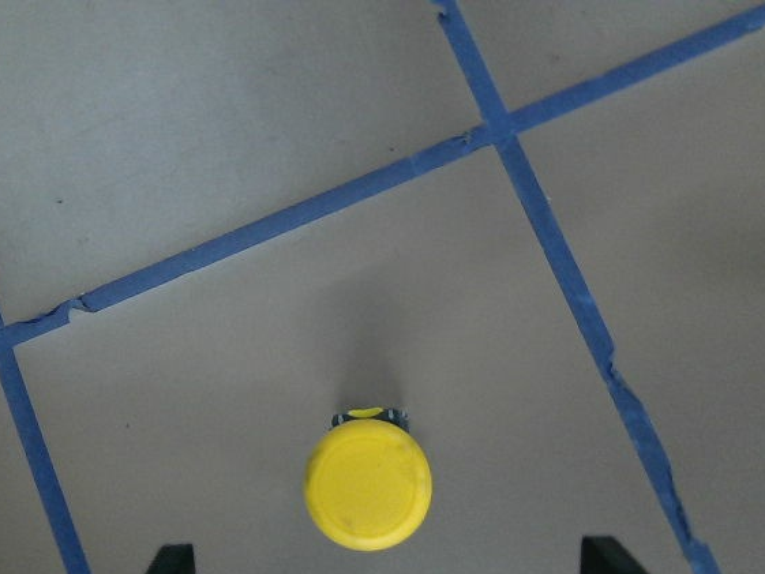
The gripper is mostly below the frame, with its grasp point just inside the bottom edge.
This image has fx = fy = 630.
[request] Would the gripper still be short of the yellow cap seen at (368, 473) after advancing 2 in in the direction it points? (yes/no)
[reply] No.
